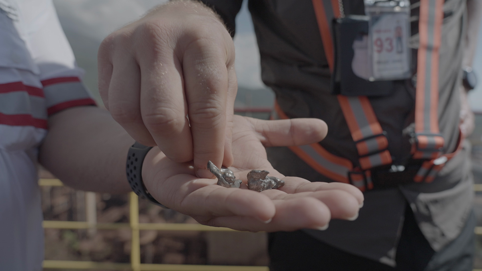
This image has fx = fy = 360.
How broad is the silver metal nugget seen at <224, 176>? Answer: 1.6 centimetres
What is the depth value of the silver metal nugget seen at <224, 176>? Answer: 29.2 centimetres
how long is the thing, the silver metal nugget seen at <224, 176> Answer: 3.1 centimetres
